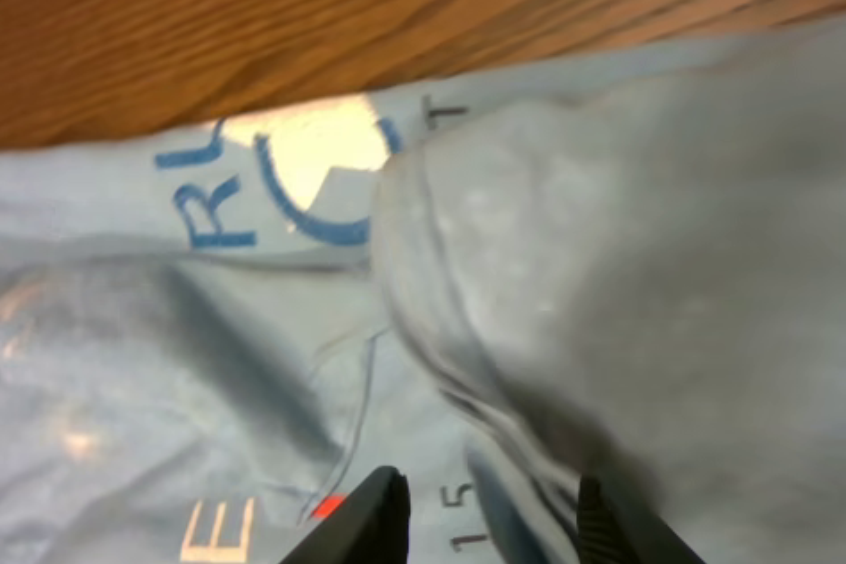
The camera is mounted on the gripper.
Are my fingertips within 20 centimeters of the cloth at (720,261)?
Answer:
yes
